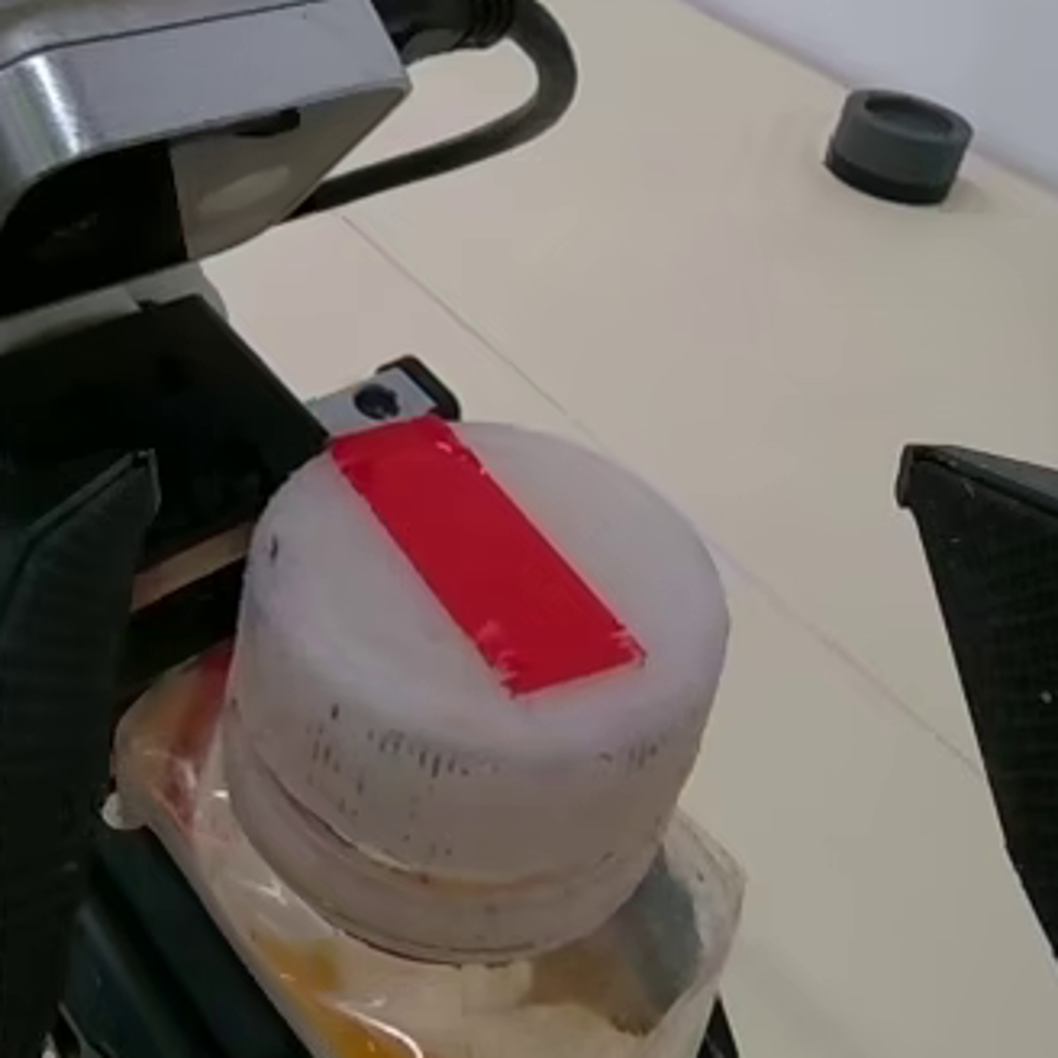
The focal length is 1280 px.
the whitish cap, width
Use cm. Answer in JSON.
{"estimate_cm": 3.8}
